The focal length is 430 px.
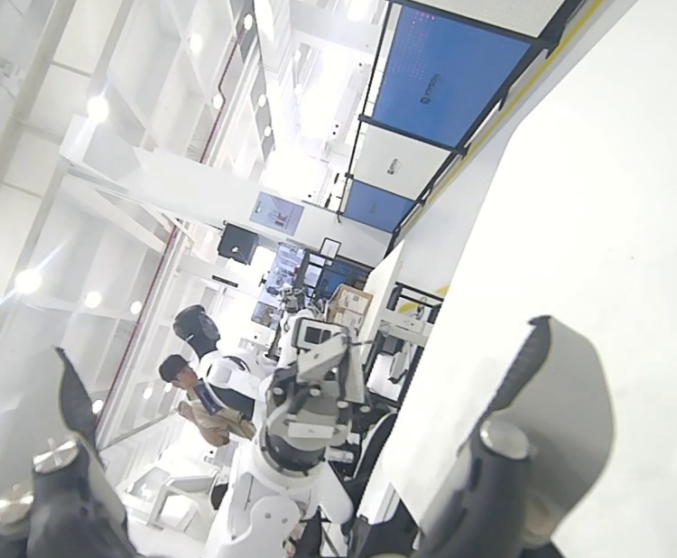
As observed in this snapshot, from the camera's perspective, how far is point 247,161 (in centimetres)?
737.3

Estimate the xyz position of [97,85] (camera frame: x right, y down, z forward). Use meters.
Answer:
(-3.111, -2.478, 5.169)

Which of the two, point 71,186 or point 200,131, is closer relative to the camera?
point 71,186

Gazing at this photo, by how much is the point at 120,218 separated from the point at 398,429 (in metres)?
6.601

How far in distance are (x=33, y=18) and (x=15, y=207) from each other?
2325mm

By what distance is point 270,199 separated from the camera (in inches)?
218.08

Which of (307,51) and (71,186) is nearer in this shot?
(71,186)

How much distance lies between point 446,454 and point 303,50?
7401 millimetres

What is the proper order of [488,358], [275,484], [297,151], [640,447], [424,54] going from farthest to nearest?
1. [297,151]
2. [424,54]
3. [488,358]
4. [275,484]
5. [640,447]

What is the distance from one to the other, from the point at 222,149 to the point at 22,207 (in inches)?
134.25

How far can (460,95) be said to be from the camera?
11.422ft

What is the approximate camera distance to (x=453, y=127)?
3835 mm

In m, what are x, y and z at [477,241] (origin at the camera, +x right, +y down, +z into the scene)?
(0.207, -0.051, 0.657)

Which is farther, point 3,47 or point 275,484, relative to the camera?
point 3,47

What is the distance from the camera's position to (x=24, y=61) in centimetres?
501.9

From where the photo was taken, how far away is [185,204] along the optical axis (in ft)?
17.941

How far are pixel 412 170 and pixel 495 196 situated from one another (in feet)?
13.320

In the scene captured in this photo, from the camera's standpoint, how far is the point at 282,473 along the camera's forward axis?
372mm

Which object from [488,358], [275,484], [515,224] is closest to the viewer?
[275,484]

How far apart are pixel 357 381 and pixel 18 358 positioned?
6644mm

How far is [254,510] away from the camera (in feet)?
1.262

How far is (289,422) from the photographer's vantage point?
12.86 inches

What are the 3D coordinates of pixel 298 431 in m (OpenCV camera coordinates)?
(-0.032, 0.128, 0.327)
